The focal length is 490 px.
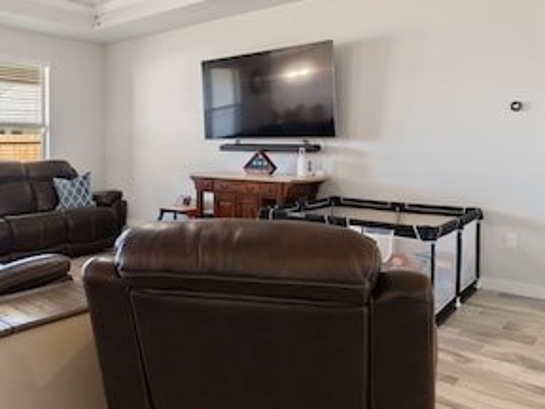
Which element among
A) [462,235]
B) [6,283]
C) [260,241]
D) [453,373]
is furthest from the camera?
[462,235]

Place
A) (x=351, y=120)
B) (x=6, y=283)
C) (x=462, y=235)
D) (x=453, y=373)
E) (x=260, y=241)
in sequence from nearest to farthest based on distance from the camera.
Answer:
(x=260, y=241)
(x=6, y=283)
(x=453, y=373)
(x=462, y=235)
(x=351, y=120)

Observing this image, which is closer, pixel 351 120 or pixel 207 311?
pixel 207 311

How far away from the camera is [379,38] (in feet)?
15.2

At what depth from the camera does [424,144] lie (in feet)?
14.9

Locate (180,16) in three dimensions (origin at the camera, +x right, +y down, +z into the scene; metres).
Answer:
(-1.07, -2.16, 5.36)

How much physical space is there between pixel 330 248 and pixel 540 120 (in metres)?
3.57

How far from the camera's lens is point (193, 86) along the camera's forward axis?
589 centimetres

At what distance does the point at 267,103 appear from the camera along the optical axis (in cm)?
512

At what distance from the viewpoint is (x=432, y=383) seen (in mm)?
1220

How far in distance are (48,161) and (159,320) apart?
4680mm

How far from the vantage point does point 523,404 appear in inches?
102

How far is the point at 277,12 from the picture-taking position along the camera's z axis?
518 centimetres

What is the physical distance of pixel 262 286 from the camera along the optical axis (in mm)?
1150

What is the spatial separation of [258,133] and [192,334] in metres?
4.15

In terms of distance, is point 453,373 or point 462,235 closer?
point 453,373

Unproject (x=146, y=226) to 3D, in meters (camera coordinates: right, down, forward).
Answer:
(-0.33, 0.05, 1.24)

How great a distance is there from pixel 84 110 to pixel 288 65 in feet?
10.6

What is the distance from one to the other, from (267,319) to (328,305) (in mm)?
141

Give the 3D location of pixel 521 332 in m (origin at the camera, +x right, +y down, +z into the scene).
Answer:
(1.48, 0.76, 3.49)

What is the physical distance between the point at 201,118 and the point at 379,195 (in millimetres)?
2327

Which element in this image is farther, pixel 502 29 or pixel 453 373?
pixel 502 29

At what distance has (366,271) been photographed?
113cm
